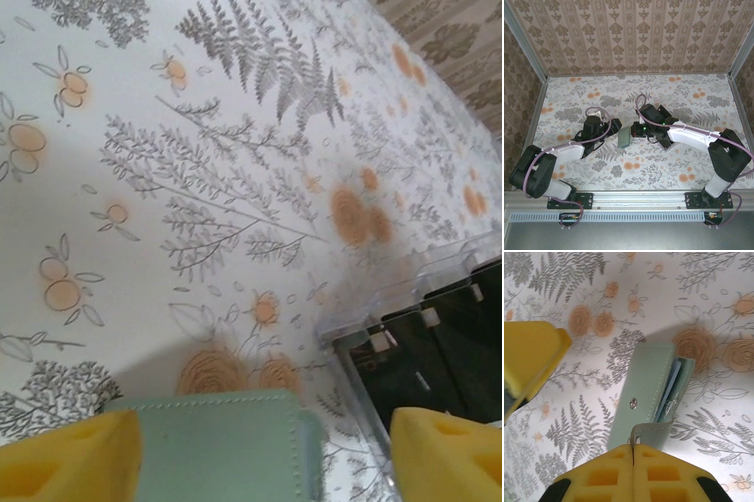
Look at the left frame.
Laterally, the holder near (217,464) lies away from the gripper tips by 1.5 cm left.
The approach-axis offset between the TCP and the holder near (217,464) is 2.7 cm.
